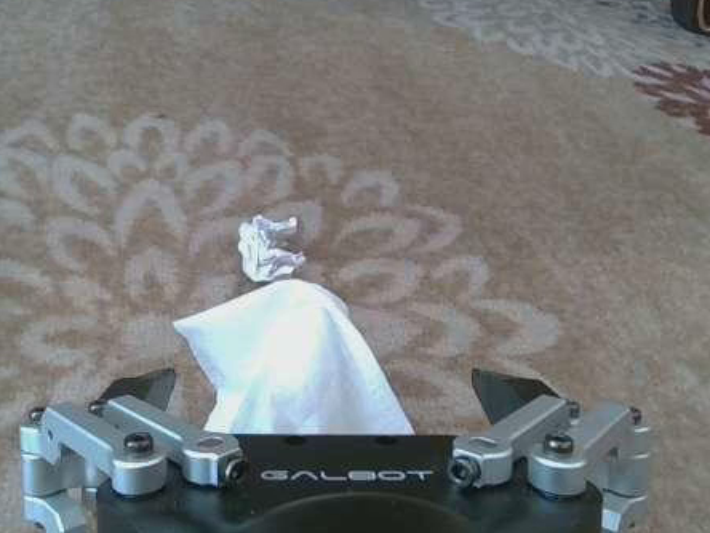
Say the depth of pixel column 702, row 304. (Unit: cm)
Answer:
It's about 42.4 centimeters away.
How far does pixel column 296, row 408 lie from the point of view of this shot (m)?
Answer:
Around 0.233 meters.
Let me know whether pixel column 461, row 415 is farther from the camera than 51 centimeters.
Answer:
No
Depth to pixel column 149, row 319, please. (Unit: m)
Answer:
I'd estimate 0.312 meters.
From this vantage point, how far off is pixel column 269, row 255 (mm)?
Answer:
It's 348 millimeters away.
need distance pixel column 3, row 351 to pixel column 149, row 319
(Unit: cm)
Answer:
Around 6.9 centimeters, point to point.
